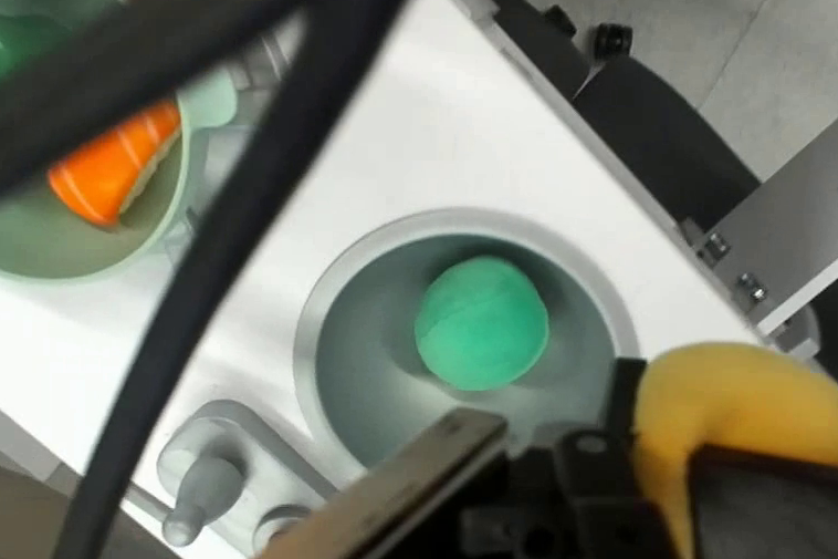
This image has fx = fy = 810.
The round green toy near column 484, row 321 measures 65 mm across.
